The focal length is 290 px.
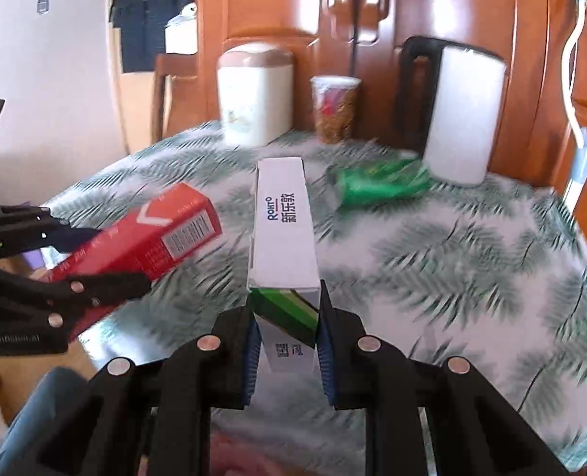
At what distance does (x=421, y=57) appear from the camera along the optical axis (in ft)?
1.17

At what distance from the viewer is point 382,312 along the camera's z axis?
23.2cm

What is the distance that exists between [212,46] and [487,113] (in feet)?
2.06

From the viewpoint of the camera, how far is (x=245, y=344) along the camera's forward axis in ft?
0.27

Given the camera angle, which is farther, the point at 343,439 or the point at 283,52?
the point at 283,52

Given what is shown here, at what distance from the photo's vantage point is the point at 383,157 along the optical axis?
507mm

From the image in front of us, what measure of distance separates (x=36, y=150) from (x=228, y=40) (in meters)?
1.66

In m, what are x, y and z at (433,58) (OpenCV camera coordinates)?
(0.217, -0.268, 0.349)

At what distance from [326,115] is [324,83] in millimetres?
60

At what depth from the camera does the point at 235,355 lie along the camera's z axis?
7.7 cm

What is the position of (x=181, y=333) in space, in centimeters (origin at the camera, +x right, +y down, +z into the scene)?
(-8.7, 7.6, 21.1)

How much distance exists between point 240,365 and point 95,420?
0.04 m

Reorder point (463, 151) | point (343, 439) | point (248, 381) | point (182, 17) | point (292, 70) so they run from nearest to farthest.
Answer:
point (248, 381), point (343, 439), point (463, 151), point (292, 70), point (182, 17)

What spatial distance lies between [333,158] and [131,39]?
1544 mm

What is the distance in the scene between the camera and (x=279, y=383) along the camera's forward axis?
0.18 meters

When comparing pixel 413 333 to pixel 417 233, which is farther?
pixel 417 233

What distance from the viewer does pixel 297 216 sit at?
4.19 inches

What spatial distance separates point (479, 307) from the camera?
23.0cm

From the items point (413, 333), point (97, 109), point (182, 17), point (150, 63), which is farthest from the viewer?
point (97, 109)

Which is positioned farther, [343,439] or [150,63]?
[150,63]

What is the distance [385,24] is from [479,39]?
0.19m

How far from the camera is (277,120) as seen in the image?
548 millimetres

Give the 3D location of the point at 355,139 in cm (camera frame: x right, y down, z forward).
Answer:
(13.0, -20.3, 58.0)
